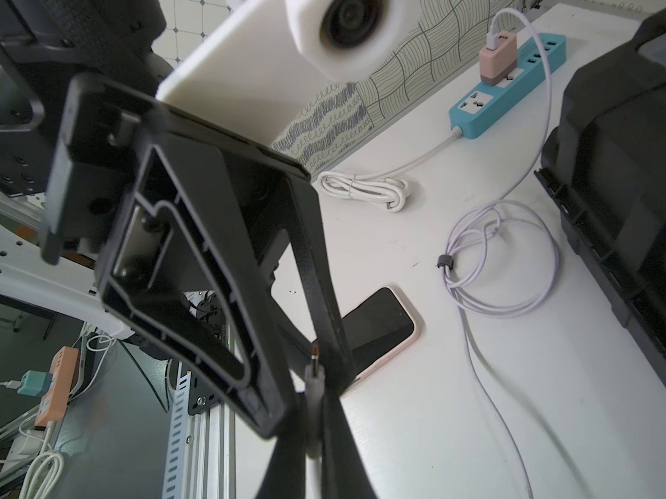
What distance is point (436, 14) from the camera at? I need it in meters. A rough figure will do. Answer in JSON.
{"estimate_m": 0.56}
Say whether point (543, 384) is located less than 0.59 metres from the camera that shot this. Answer in JSON.
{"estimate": true}
So how far away from us is point (588, 426) in this picture? I need it in meters. A rough figure will do. Answer in JSON.
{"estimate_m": 0.25}
What distance is point (8, 8) from the camera at? I need it in meters. A rough figure will do. Answer in JSON.
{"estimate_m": 0.09}
Camera distance of point (419, 100)? I need it in meters. A rough figure will do. Answer in JSON.
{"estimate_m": 0.59}
How far is it from point (8, 8) over to point (588, 426)? I need it in meters. A rough figure will do. Answer in JSON.
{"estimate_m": 0.41}
